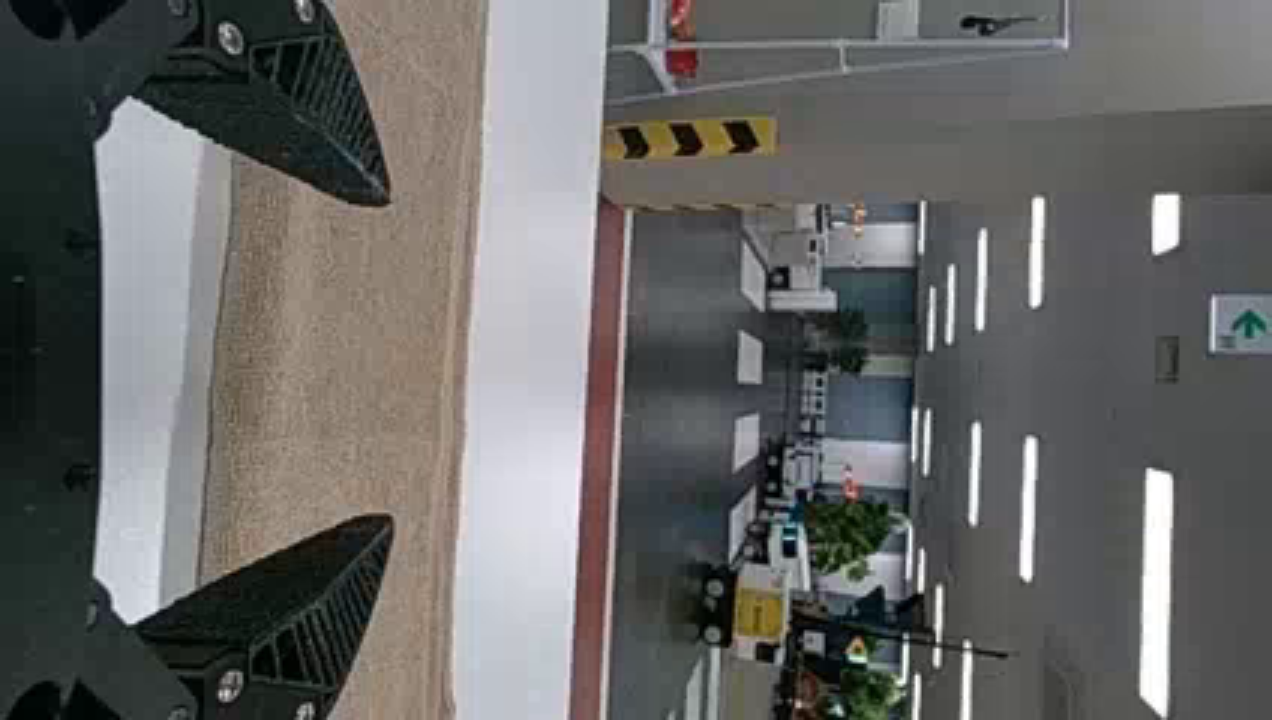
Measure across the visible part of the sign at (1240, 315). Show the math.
Real size ≈ 21.9 cm
Edge pixels: (1240, 295), (1240, 352)
Apparent size = 352 − 295 = 57 px
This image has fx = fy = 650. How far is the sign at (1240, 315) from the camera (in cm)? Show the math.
Distance from the camera = focal length × real size ÷ apparent size = 650 × 21.9 ÷ 57 = 249.7 cm
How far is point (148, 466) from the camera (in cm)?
23.8
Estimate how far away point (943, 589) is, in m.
9.637
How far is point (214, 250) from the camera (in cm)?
25.7
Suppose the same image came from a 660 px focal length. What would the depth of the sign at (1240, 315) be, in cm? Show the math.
Distance from the camera = focal length × real size ÷ apparent size = 660 × 21.9 ÷ 57 = 253.6 cm
